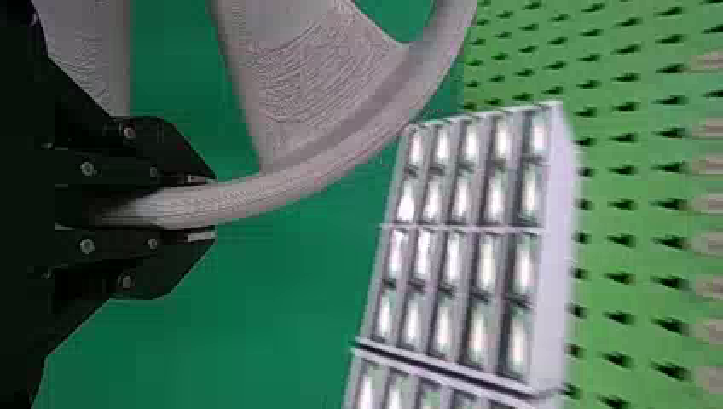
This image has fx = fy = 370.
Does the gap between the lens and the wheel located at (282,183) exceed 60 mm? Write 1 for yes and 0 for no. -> 1
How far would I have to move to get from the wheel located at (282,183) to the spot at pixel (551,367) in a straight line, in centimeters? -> 42 cm.
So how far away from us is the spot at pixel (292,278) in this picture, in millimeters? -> 481 mm.
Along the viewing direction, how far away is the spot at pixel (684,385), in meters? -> 0.40 m.
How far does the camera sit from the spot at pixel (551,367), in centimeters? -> 42 cm.
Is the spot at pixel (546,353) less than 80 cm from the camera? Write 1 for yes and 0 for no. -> 1
